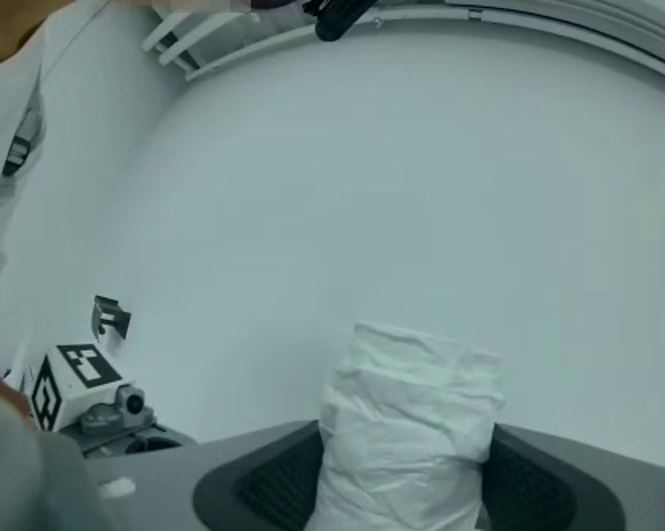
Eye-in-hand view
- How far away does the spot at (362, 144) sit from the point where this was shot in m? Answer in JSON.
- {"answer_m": 0.534}
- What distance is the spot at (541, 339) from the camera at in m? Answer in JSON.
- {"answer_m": 0.281}
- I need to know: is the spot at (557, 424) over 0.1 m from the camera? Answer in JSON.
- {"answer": true}
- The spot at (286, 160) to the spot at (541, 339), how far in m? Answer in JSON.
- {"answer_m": 0.648}
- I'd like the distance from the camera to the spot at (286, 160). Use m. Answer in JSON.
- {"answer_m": 0.587}
